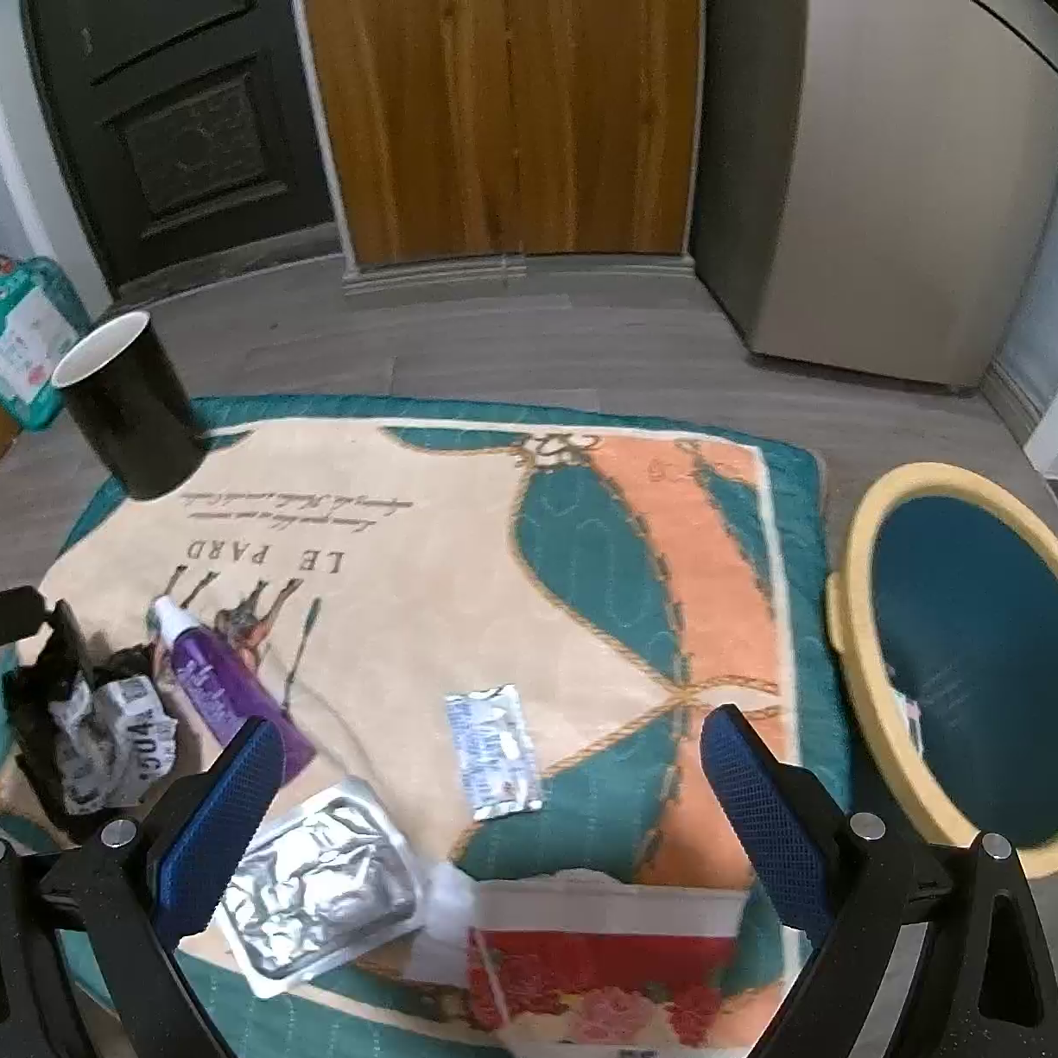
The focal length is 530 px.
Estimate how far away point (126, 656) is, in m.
0.242
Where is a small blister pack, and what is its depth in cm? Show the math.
Position in the image: (494, 751)
Opposite edges: (456, 761), (533, 745)
Apparent size = √((533 - 456)² + (761 - 745)²) = 79 px
Actual size ≈ 3.3 cm
Depth = focal length × actual size / apparent size = 530 × 3.3 / 79 = 22.1 cm
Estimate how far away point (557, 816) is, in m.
0.200
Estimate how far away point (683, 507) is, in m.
0.280
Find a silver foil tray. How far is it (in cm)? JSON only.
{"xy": [320, 890], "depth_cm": 17.5}
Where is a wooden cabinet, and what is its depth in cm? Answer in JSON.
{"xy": [503, 120], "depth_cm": 59.8}
